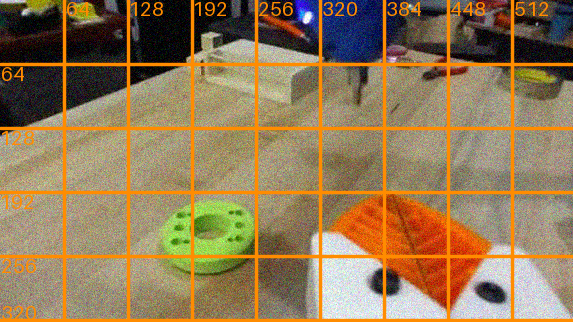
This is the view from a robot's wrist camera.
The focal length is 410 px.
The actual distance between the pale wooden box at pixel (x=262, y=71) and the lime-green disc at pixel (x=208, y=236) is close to 37 centimeters.
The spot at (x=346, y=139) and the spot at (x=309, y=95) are 16 centimeters apart.
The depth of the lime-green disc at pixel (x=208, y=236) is 41 centimeters.
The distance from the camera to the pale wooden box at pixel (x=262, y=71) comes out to 70 centimeters.
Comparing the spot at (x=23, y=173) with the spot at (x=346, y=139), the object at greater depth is the spot at (x=346, y=139).
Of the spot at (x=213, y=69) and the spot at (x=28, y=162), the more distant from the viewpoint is the spot at (x=213, y=69).
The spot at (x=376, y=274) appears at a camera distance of 11 centimeters.
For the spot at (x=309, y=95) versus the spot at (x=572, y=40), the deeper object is the spot at (x=572, y=40).
